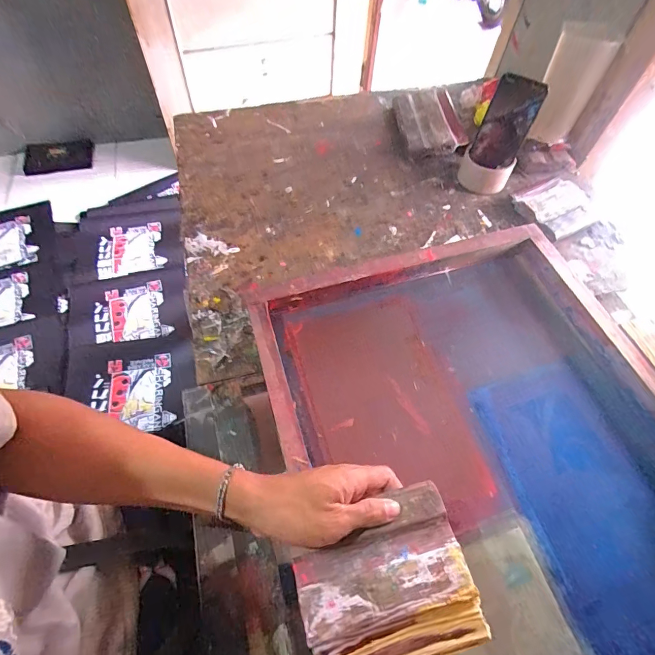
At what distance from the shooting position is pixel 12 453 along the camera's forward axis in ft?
0.95

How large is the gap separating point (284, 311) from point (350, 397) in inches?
6.00

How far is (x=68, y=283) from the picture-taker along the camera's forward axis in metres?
1.40

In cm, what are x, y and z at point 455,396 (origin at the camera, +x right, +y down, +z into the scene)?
(15.7, 8.4, 47.5)

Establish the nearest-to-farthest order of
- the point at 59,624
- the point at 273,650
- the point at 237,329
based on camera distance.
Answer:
the point at 59,624, the point at 273,650, the point at 237,329

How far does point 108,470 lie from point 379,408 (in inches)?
11.16

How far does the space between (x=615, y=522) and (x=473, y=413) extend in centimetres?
17.6

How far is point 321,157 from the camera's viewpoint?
0.70 metres

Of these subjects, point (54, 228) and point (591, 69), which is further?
point (54, 228)

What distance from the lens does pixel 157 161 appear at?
178.9 centimetres

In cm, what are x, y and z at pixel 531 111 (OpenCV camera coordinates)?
(31.2, -33.0, 59.2)

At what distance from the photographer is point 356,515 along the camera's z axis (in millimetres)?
302

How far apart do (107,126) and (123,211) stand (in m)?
0.41

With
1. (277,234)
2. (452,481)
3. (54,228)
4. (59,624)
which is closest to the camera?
(59,624)

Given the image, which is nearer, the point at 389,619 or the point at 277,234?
the point at 389,619

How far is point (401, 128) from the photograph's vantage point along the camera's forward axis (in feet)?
2.44

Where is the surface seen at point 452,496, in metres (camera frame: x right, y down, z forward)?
(0.134, 0.181, 0.416)

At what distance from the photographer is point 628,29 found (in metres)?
0.59

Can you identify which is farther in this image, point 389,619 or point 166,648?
point 166,648

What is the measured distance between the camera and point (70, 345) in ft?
4.09

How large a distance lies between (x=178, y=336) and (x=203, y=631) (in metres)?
0.98

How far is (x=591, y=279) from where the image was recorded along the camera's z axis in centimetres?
59.2

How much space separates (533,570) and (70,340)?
1.37m
